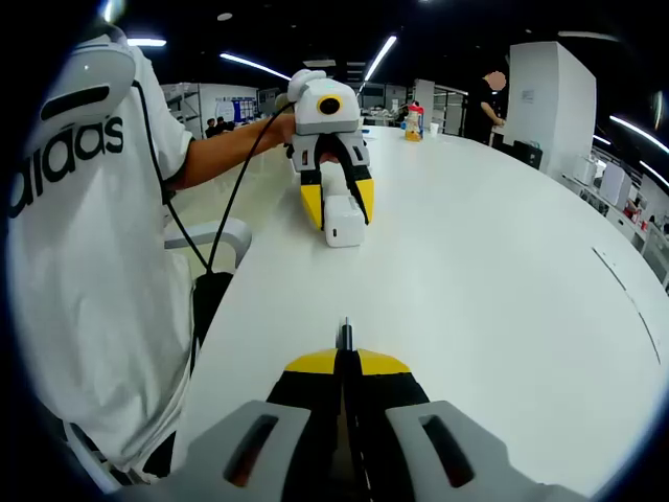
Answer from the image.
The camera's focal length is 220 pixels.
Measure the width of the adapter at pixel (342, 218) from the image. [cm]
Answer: ~4 cm
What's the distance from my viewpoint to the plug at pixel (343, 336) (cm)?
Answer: ~13 cm
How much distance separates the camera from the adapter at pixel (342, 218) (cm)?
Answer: ~20 cm
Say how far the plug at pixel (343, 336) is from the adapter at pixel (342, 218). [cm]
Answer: ~11 cm
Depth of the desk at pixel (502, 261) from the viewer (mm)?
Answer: ~196 mm
